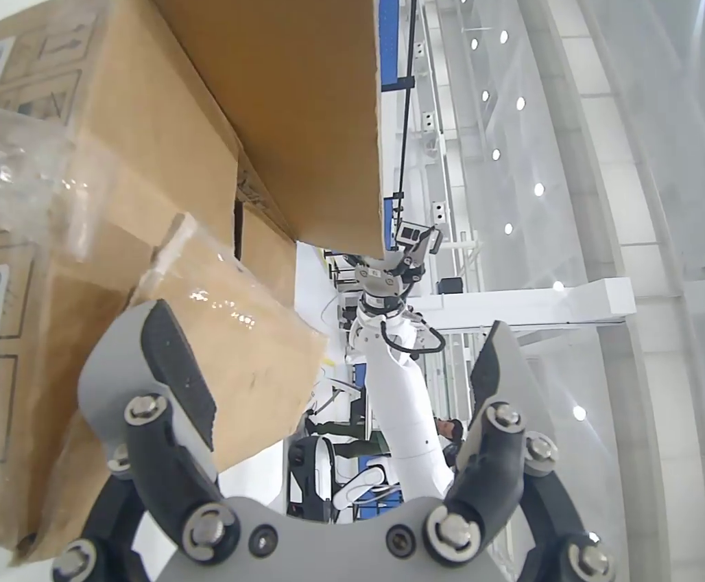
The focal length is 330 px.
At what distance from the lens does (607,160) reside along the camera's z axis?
4.80m

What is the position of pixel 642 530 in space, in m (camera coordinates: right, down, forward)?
(4.026, 3.295, 4.153)

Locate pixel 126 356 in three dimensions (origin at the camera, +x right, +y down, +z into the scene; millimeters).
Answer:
(-59, 17, 80)

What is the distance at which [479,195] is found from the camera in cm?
678.4

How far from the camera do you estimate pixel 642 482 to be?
4267 mm

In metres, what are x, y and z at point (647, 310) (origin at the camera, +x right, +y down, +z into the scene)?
(3.917, 0.257, 4.355)

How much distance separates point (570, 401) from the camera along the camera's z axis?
5247 millimetres

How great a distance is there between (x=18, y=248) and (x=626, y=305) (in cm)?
557.4

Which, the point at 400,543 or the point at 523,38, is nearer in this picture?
the point at 400,543

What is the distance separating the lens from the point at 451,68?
6915mm

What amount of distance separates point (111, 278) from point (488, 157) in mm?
7698

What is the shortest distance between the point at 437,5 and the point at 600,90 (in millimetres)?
3965

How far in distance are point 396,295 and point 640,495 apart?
6.17 metres

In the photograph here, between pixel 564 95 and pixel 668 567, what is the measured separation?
7.00 meters

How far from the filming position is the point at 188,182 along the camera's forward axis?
0.18m

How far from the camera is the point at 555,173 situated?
5614 mm

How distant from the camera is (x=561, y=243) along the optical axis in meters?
5.51

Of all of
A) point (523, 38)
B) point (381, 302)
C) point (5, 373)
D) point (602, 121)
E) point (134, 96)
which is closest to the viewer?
point (5, 373)

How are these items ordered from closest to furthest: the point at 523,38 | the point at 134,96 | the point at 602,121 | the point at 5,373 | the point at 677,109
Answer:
1. the point at 5,373
2. the point at 134,96
3. the point at 677,109
4. the point at 602,121
5. the point at 523,38

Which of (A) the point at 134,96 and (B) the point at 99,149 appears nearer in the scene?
(B) the point at 99,149

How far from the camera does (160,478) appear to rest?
63 mm

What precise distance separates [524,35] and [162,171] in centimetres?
803.9

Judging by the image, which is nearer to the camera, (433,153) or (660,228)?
(660,228)
